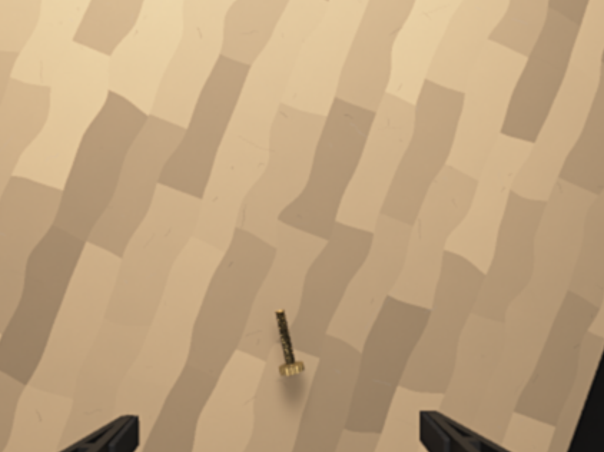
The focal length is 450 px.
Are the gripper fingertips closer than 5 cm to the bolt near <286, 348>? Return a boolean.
false
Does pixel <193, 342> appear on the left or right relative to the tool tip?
left
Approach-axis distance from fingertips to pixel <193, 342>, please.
approximately 0.102 m
